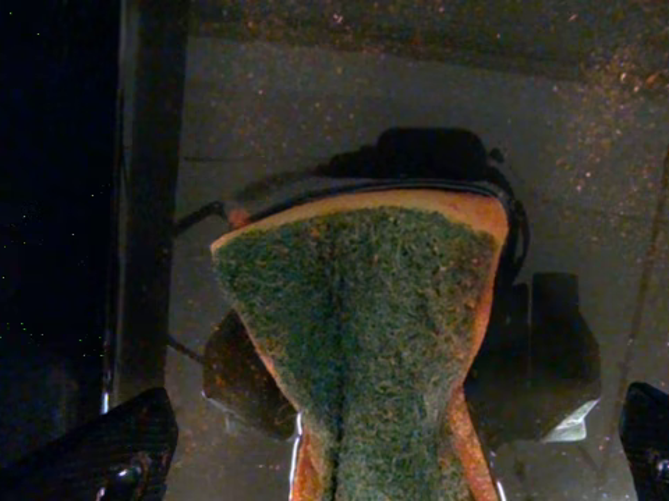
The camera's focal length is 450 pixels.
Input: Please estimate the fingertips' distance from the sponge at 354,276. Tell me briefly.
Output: The gap from the gripper tips to the sponge at 354,276 is around 0.032 metres.
